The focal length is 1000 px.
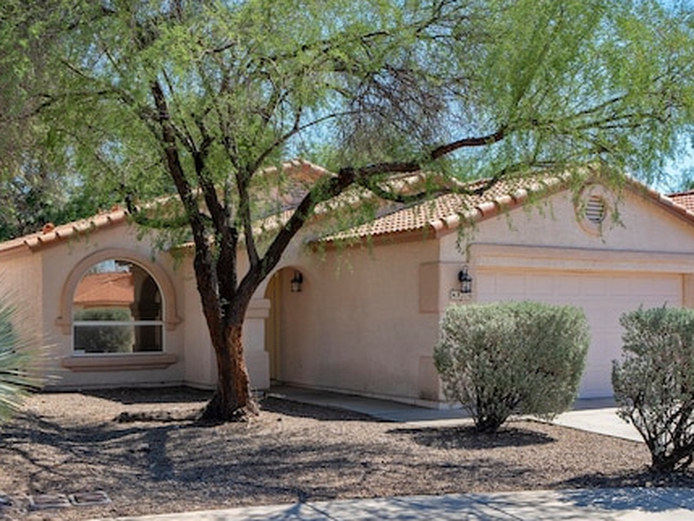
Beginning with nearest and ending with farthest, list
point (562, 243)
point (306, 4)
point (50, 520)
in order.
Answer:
point (50, 520), point (306, 4), point (562, 243)

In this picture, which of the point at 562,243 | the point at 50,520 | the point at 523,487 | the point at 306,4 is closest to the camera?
the point at 50,520

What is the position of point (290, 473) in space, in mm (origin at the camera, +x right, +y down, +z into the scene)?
(-550, 2068, 9648)

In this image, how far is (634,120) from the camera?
411 inches

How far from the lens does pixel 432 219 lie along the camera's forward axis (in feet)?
49.8

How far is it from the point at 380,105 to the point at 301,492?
5047 millimetres

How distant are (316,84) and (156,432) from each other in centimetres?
488

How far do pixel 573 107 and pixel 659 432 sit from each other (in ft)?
11.4

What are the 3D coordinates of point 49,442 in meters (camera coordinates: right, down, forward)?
(-3.39, 2.07, 11.37)

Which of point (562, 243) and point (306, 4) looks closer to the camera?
point (306, 4)

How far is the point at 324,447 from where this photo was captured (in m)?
11.2

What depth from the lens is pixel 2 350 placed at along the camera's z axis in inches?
373

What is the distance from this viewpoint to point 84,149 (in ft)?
40.4

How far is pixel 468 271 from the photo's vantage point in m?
15.2

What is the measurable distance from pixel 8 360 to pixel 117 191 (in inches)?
163

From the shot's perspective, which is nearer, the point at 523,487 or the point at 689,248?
the point at 523,487

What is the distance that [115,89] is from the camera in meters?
10.8

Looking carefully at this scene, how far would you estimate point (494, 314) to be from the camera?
12205 millimetres

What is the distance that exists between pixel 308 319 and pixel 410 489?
397 inches

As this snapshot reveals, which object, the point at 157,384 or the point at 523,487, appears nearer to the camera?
the point at 523,487

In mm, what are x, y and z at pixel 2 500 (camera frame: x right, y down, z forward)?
(-2805, 1957, 8125)

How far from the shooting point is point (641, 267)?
17212 mm

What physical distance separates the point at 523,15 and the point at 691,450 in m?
4.64
